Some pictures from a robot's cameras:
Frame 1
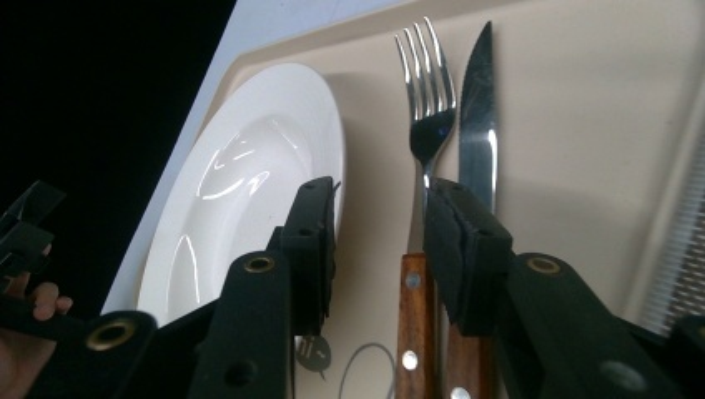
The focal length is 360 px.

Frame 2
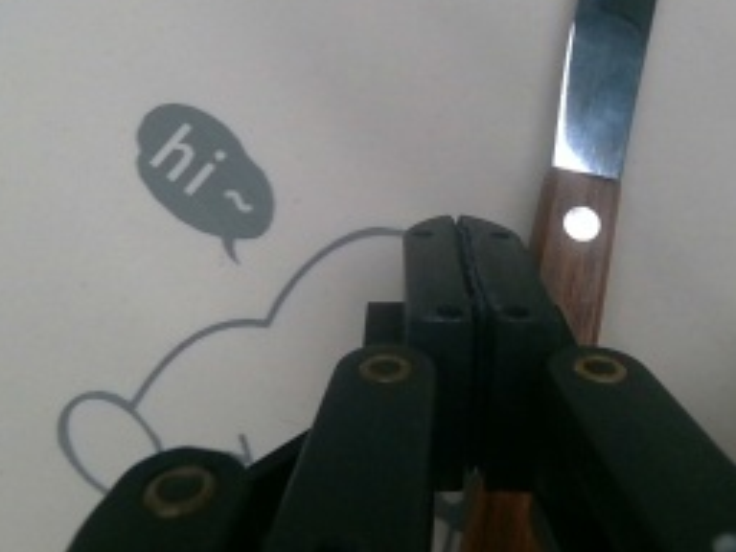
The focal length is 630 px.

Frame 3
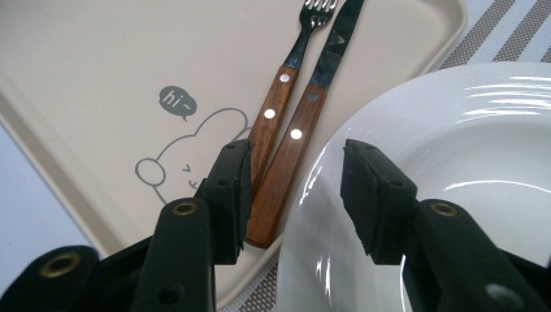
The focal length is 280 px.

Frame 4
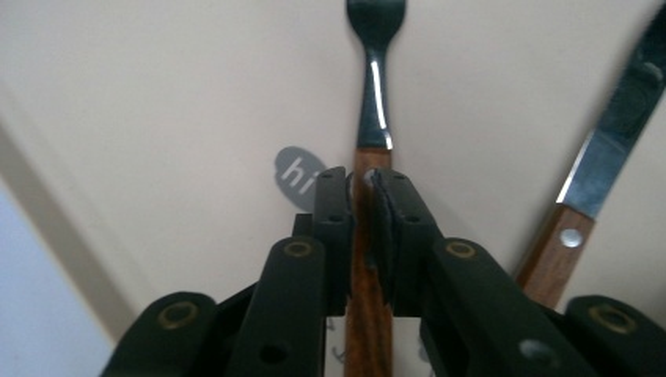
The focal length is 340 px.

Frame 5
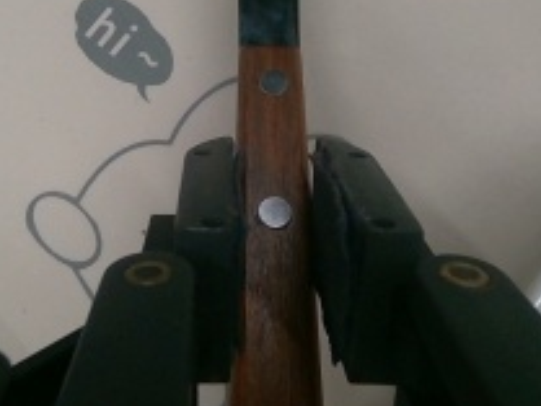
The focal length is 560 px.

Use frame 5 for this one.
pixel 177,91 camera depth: 140 millimetres
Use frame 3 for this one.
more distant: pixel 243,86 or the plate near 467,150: Pixel 243,86
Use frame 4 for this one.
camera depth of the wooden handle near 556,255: 107 millimetres
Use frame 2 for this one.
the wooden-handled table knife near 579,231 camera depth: 98 millimetres
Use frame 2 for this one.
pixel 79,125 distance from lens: 120 millimetres
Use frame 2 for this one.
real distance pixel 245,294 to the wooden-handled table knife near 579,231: 58 millimetres
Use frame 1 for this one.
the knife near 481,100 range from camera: 141 millimetres
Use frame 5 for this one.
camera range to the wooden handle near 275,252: 94 millimetres
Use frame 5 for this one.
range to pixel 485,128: 138 millimetres
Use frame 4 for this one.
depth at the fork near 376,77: 129 millimetres
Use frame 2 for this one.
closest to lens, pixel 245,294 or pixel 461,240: Pixel 461,240
